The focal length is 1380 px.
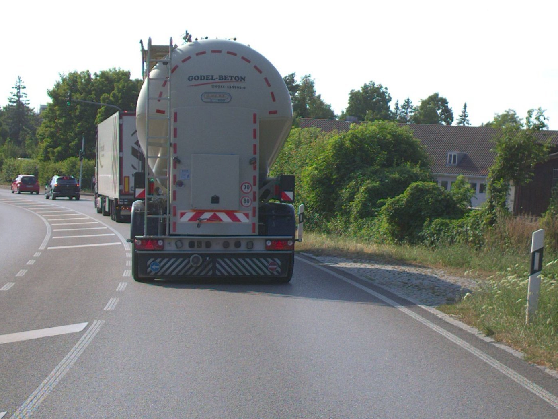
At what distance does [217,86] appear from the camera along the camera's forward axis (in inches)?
827

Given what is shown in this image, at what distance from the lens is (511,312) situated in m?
15.6

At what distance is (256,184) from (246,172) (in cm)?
30

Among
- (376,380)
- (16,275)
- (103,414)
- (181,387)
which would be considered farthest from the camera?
(16,275)

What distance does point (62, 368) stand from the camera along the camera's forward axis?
11.4 m

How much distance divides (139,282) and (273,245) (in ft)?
7.03

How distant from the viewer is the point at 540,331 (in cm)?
1404

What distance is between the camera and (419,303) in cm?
1828

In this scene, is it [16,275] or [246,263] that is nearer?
[246,263]

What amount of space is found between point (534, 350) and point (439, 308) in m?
4.60

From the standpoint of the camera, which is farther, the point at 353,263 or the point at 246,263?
the point at 353,263

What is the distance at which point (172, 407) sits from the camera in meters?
9.47

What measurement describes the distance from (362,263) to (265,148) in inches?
273

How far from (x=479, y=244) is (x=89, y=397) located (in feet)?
78.4

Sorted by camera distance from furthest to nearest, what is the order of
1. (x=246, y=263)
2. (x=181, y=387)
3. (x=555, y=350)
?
(x=246, y=263) → (x=555, y=350) → (x=181, y=387)

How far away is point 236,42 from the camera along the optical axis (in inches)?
840

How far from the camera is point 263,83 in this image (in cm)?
2113

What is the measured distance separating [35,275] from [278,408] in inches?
540

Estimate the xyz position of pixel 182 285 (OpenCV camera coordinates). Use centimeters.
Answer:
(-144, 112, 2055)

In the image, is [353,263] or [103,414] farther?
[353,263]

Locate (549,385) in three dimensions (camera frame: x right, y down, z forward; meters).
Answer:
(2.11, 1.36, 10.73)

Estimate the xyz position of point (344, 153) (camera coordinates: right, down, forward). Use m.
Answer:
(1.99, -1.70, 41.85)

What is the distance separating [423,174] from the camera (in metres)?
40.5
